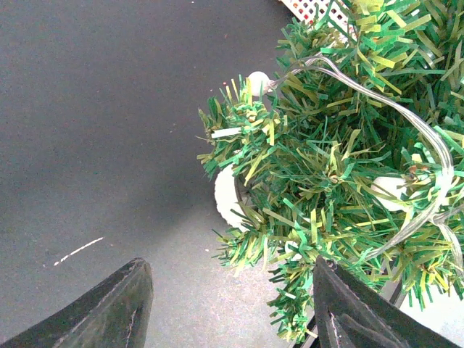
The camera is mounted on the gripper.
(1) How far is it from the fingertips to the white bulb @ 390,184?
Solution: Around 58 millimeters
